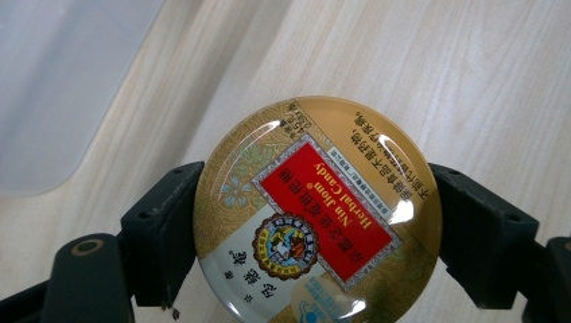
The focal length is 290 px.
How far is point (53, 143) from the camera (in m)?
0.145
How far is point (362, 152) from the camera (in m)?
0.076
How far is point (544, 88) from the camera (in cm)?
15.0
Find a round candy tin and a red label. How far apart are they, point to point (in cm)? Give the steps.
Round candy tin: at (318, 221), depth: about 7.5 cm
Red label: at (303, 185), depth: about 7.6 cm
Offset across the image: about 1.0 cm
Depth offset = 7.6 - 7.5 = 0.1 cm
Total distance = sqrt(offset across the image^2 + depth offset^2) = sqrt(1.0^2 + 0.1^2) = 1.0 cm
